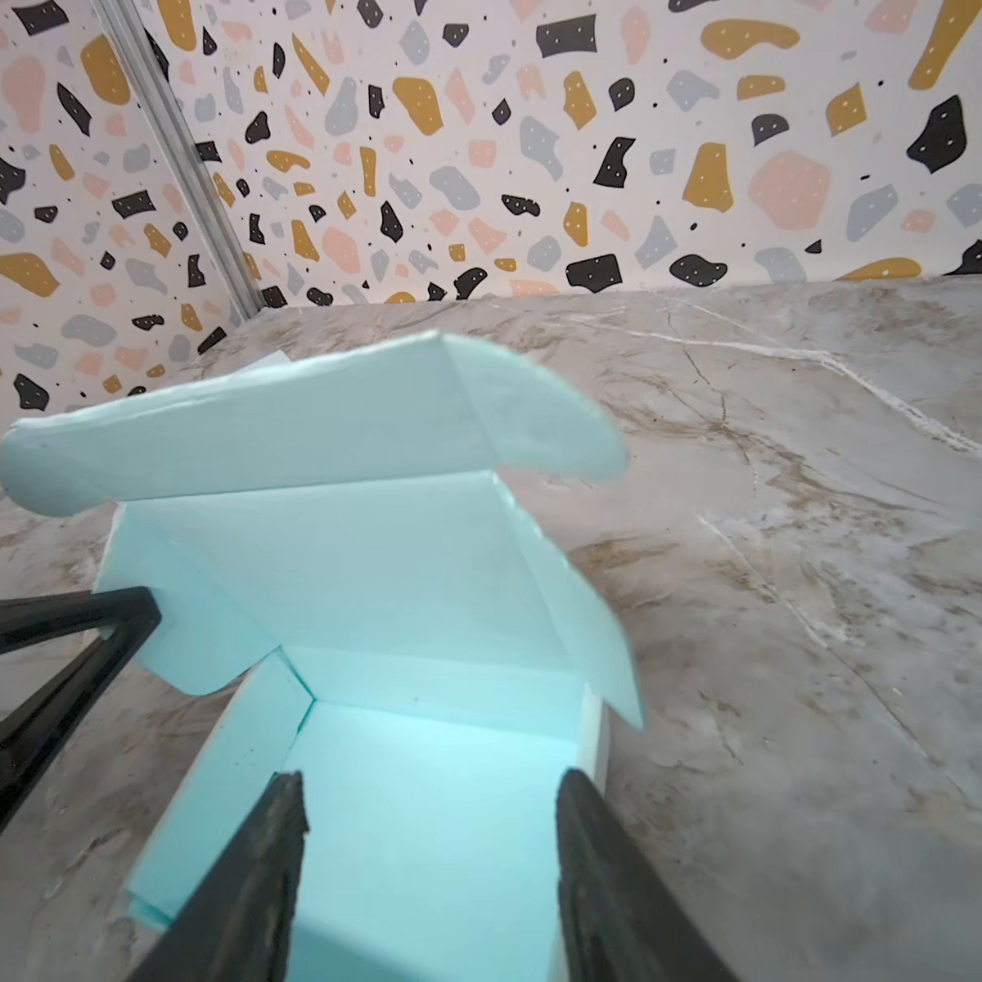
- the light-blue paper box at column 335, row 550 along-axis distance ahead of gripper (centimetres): 8.8
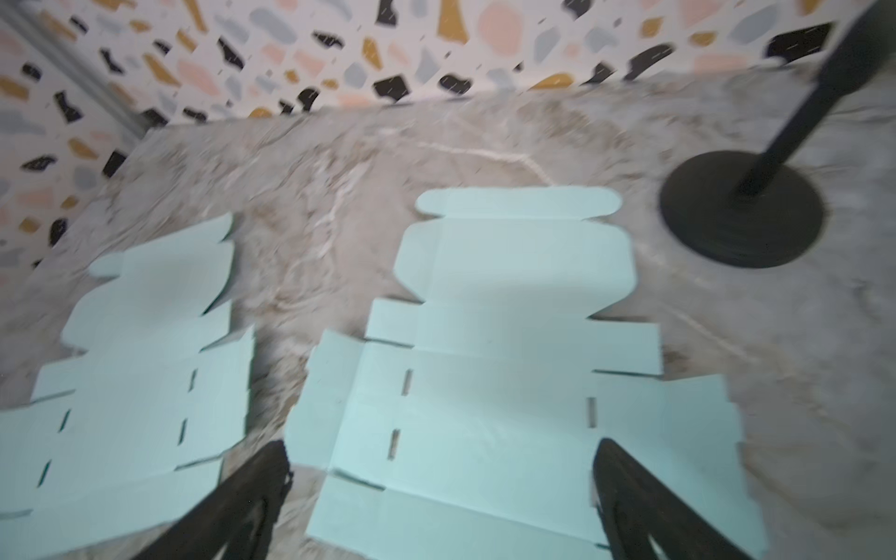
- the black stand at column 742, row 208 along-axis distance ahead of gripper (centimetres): 19.0
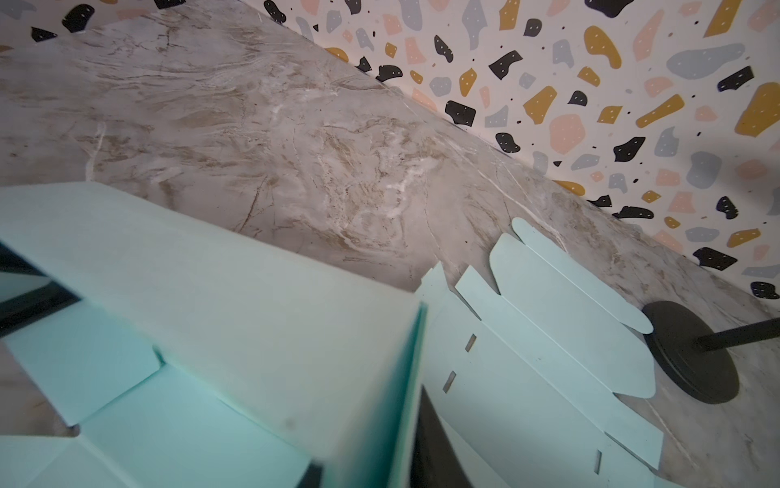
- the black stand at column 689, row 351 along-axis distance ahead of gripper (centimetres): 17.0
